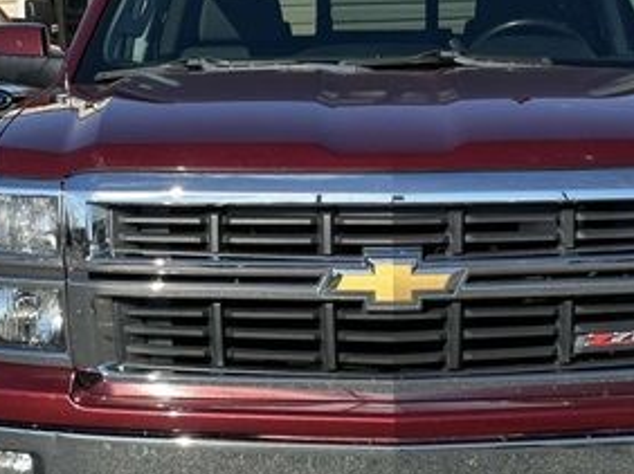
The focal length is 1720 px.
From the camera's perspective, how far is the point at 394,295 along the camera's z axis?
3.49 metres

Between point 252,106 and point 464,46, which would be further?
point 464,46

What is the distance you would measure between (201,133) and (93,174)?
249 mm

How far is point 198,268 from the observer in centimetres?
355

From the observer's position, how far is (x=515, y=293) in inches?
138

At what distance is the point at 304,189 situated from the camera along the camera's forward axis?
3501 millimetres

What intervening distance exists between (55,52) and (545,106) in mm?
2139

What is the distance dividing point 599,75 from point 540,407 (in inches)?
50.0

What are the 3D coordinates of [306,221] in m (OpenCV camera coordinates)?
(-0.02, -0.03, 3.52)

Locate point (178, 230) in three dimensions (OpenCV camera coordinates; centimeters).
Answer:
(-29, -1, 358)

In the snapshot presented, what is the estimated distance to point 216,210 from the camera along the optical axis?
354 cm

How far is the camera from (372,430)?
344 cm

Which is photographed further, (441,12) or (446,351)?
(441,12)

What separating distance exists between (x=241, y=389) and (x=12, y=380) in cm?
51

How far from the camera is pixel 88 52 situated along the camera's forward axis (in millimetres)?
4942

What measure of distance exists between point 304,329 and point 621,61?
65.3 inches

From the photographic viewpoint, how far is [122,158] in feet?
11.9

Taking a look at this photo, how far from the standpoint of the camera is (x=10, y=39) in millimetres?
5261

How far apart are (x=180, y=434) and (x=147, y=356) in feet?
0.72

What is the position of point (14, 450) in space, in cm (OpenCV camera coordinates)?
(-63, 45, 362)
